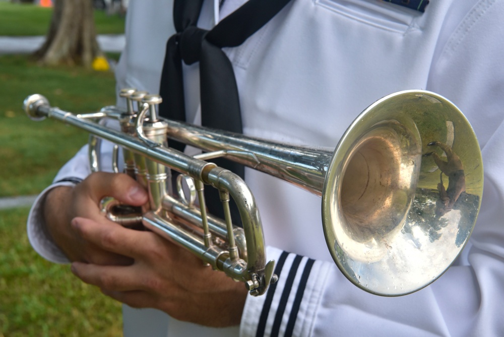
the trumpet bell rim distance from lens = 47.7cm
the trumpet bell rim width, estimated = 12.2cm
